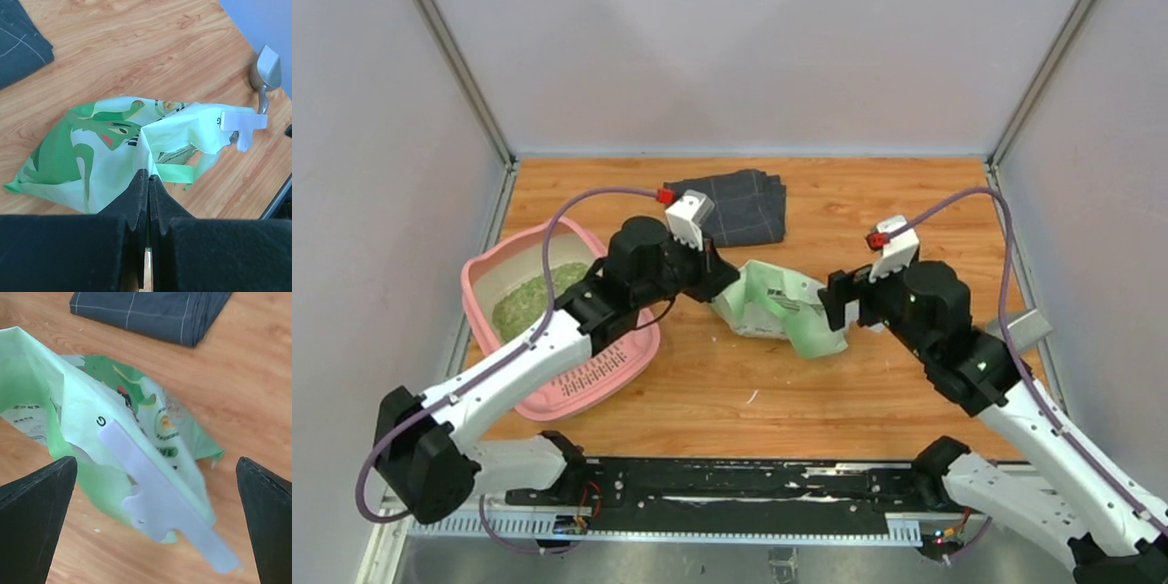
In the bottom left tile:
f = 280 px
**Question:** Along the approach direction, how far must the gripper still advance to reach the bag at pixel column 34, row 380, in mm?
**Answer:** Around 96 mm forward.

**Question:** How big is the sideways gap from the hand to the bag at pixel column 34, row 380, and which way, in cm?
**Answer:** Something like 10.4 cm to the left.

